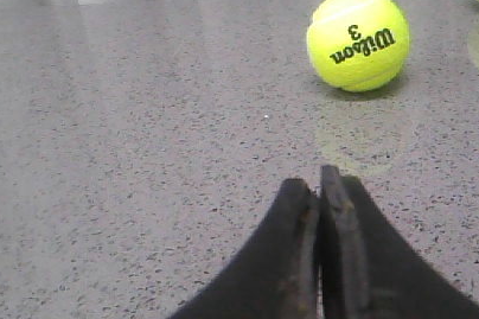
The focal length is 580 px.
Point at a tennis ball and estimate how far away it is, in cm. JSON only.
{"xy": [357, 36], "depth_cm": 35.8}
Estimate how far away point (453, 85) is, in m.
0.39
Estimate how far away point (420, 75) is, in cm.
41.2
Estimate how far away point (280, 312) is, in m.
0.07
